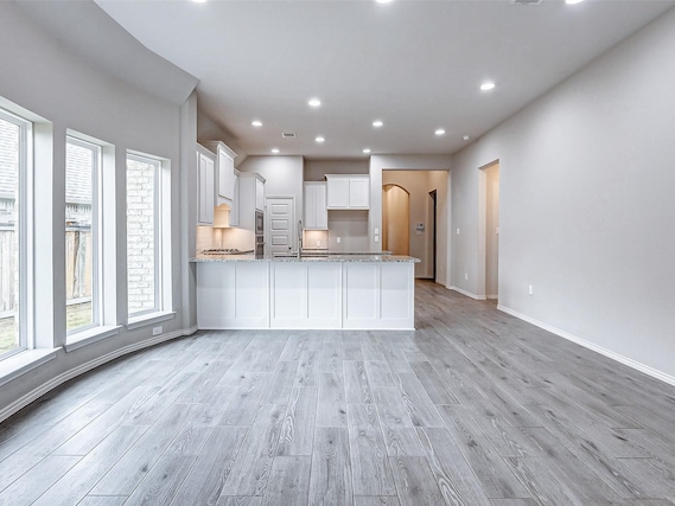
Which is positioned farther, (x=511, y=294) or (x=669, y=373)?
(x=511, y=294)

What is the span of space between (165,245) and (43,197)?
1.40 meters

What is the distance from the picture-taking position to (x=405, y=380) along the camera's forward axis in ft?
9.62

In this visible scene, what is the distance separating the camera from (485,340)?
408 cm

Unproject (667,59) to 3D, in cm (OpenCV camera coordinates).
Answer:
(258, -151, 290)

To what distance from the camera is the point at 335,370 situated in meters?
3.17

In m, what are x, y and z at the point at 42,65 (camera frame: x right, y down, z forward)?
(-2.14, -1.36, 2.67)

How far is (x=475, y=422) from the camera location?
88.7 inches

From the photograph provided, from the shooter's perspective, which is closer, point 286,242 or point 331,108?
point 331,108

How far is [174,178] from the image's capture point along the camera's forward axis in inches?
165

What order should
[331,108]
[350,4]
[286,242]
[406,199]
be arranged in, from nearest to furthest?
[350,4]
[331,108]
[286,242]
[406,199]

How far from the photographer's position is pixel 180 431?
2.13m

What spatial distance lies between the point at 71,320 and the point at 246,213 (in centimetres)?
358

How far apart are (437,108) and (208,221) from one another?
135 inches

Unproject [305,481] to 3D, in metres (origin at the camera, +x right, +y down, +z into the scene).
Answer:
(-0.15, 1.05, 1.70)

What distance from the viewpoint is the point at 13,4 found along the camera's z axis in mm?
2389

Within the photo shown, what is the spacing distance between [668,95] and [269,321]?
14.3 ft

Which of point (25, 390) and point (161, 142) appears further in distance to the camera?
point (161, 142)

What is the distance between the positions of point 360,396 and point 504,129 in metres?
4.82

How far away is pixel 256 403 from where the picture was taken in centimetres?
251

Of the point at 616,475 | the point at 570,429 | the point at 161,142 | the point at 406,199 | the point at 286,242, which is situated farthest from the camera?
the point at 406,199

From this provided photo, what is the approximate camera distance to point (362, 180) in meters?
7.98

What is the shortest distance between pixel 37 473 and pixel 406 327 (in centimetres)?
363
